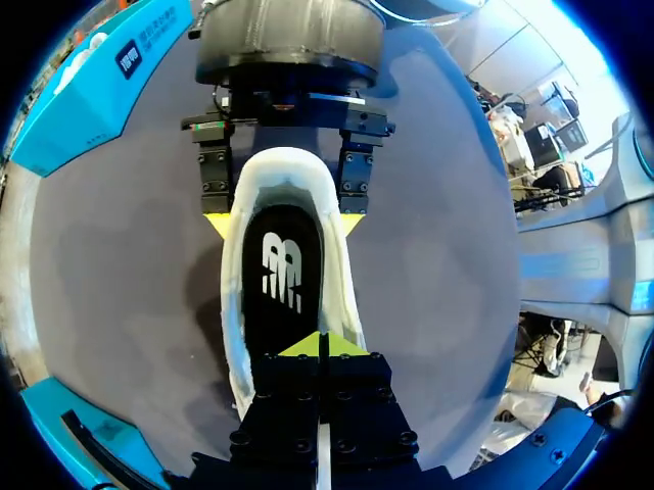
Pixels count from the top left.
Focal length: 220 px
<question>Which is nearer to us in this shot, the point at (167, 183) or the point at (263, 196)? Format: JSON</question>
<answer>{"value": "point at (263, 196)"}</answer>
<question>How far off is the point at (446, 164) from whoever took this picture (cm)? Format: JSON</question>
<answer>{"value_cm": 24.9}</answer>
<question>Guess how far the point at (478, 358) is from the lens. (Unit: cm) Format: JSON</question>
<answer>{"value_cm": 23.7}</answer>
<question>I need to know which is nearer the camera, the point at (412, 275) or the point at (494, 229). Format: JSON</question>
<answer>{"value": "point at (412, 275)"}</answer>
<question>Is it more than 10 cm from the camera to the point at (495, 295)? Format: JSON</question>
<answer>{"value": true}</answer>
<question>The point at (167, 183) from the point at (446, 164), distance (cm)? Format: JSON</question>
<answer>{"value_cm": 34.6}</answer>
